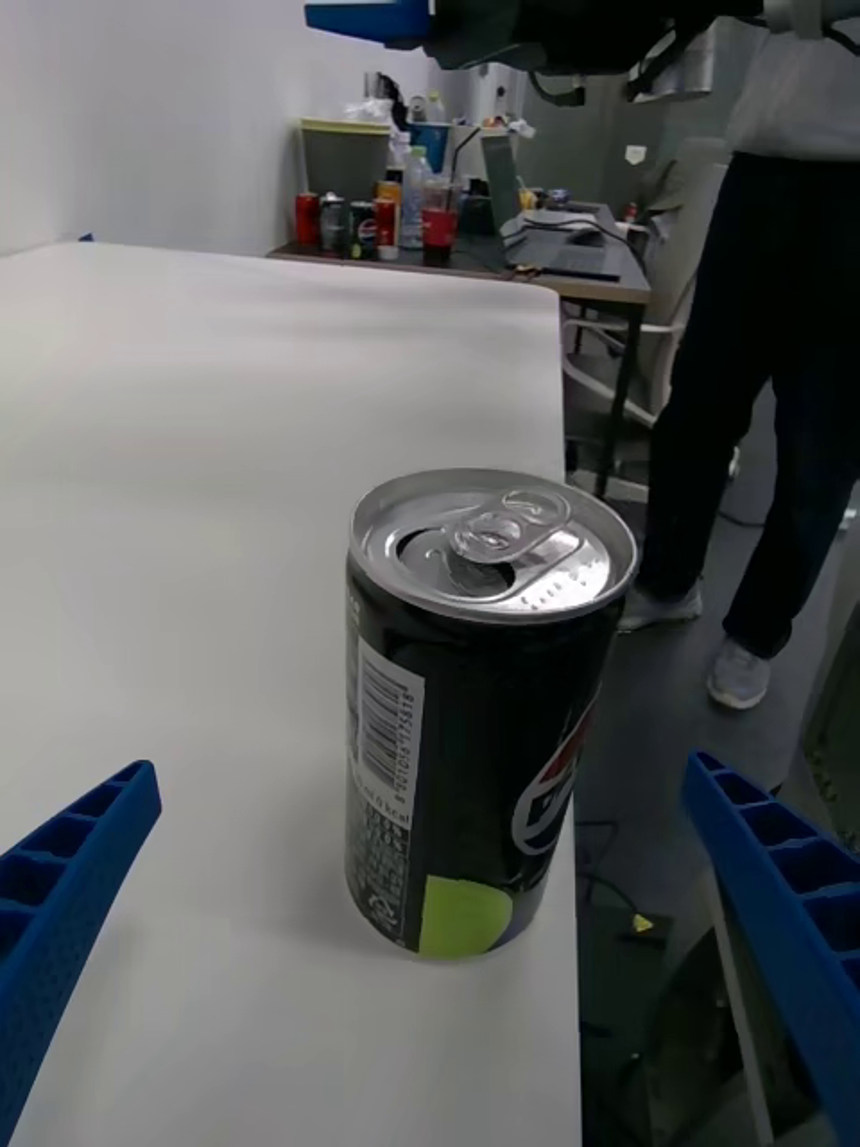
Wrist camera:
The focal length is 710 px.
The real-world width of the aluminum can is close to 0.048m.
The aluminum can lies at roughly 0.119m from the camera.
The real-world length of the aluminum can comes to approximately 0.112m.
